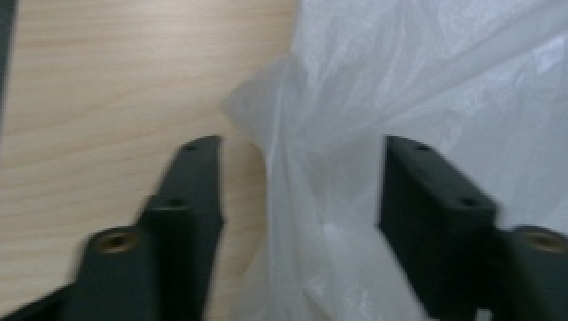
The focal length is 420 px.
From the lens, the bag at x=491, y=55 is about 21.6 centimetres away.
The depth of the point at x=294, y=148 is 17.1 centimetres.
The image puts the point at x=504, y=61 at a depth of 21.7 centimetres.
The estimated depth of the point at x=535, y=242 from the camera is 7.0 centimetres.
Relative to the camera, the point at x=6, y=26 is deeper than the point at x=281, y=57 by 81.6 centimetres.
The point at x=139, y=267 has a depth from the camera of 6.2 centimetres.
The distance between the lens and the point at x=199, y=209 is 7.5 centimetres.
